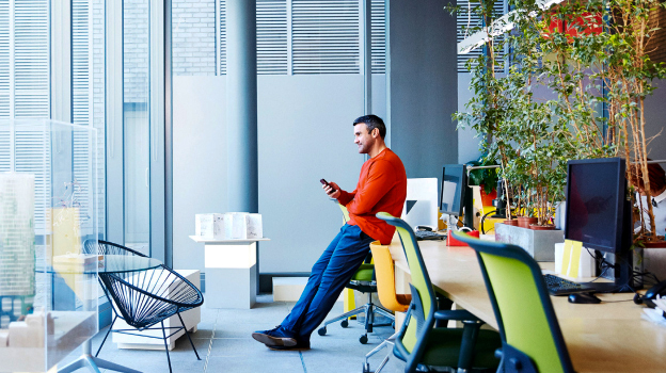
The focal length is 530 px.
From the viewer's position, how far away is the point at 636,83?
8.32 feet

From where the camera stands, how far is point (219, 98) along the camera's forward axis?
627 centimetres

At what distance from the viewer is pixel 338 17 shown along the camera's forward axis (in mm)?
6574

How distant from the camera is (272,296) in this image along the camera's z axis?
603cm

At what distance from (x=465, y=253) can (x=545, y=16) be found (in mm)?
1493

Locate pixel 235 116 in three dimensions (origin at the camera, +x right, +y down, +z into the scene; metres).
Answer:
(-1.07, -0.76, 5.80)

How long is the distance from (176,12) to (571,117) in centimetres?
501

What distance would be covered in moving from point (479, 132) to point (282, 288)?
3.06m

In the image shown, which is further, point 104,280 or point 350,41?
point 350,41

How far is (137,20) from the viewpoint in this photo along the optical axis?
17.5ft

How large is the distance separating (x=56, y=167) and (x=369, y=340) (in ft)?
9.59

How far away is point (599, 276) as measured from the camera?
96.1 inches

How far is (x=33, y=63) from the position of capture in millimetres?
3213

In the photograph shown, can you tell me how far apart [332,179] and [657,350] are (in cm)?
515

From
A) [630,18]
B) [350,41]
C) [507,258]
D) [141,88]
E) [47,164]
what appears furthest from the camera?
[350,41]

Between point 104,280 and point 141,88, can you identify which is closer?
point 104,280

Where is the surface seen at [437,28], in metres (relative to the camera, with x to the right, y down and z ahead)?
(1.21, -1.84, 6.16)

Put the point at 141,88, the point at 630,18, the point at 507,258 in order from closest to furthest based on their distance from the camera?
the point at 507,258 < the point at 630,18 < the point at 141,88

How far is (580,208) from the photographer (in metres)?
2.41

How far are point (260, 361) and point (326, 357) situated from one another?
47 cm

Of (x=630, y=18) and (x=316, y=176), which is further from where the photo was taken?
(x=316, y=176)

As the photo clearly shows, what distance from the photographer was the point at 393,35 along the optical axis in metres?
6.14

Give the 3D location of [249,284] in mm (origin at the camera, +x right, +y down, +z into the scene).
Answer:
(-842, 982, 5336)
